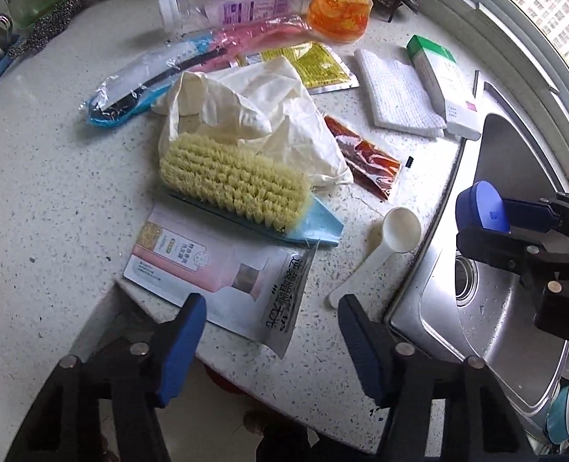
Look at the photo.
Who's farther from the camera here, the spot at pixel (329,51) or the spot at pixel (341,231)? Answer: The spot at pixel (329,51).
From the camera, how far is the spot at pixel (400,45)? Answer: 23.3 centimetres.
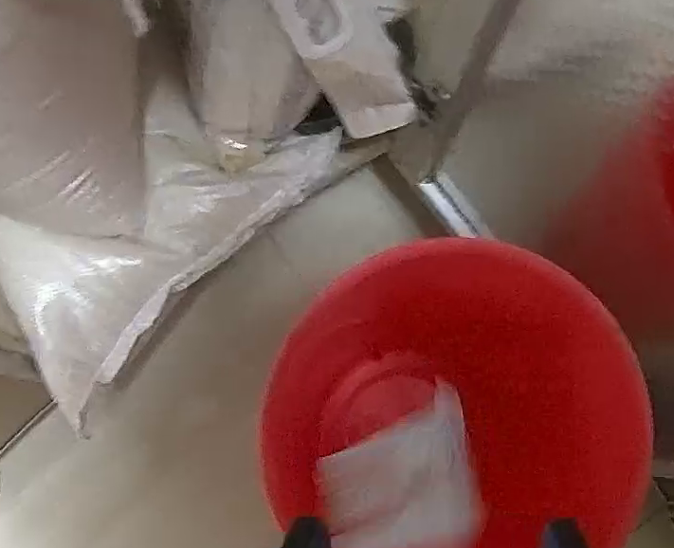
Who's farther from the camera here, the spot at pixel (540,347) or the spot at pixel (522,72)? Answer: The spot at pixel (540,347).
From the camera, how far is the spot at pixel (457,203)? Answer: 49.3 centimetres.
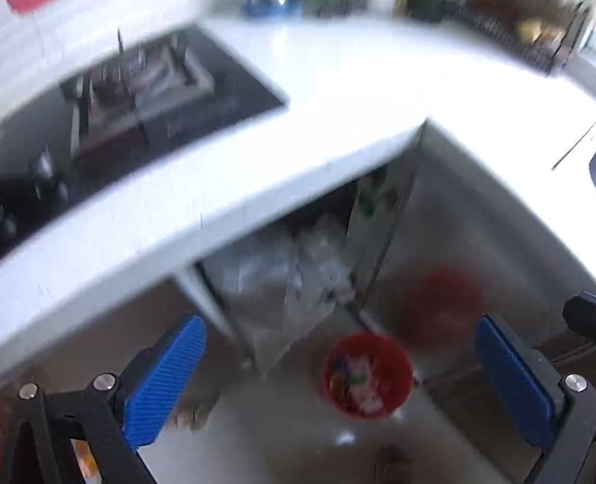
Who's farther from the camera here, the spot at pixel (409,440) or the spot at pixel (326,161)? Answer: The spot at pixel (409,440).
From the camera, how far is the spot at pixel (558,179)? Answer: 27.9 centimetres.
